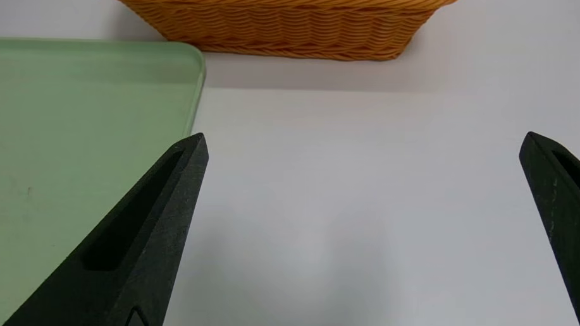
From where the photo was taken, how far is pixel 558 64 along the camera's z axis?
0.377 meters

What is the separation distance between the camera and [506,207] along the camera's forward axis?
0.286 meters

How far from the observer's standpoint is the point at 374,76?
37.5 centimetres

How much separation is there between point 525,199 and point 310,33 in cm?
22.0

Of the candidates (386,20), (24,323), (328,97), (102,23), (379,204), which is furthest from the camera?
(102,23)

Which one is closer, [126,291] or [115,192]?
[126,291]

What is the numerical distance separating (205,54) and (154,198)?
320 millimetres

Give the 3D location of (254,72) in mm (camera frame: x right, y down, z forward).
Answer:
(-31, -82, 382)

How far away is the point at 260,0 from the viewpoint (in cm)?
30.3

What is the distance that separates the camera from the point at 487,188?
0.974 feet

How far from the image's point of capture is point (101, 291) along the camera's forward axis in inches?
2.98

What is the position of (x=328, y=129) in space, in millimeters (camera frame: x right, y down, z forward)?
(32, -27, 338)

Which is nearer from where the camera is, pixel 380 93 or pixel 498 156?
pixel 498 156

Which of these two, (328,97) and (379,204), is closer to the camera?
(379,204)

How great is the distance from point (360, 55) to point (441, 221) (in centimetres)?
17.5

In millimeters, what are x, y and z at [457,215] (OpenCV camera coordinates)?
(120, 37, 285)

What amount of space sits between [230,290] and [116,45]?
26.1cm

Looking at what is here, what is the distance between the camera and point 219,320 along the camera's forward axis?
0.249 metres

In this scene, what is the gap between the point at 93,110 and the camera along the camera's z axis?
356 millimetres

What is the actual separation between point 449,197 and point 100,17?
38.6 centimetres

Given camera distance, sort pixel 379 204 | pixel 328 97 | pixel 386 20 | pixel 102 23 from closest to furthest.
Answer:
pixel 379 204 → pixel 386 20 → pixel 328 97 → pixel 102 23

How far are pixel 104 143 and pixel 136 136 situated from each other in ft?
0.078

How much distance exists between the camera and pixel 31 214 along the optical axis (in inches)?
11.77
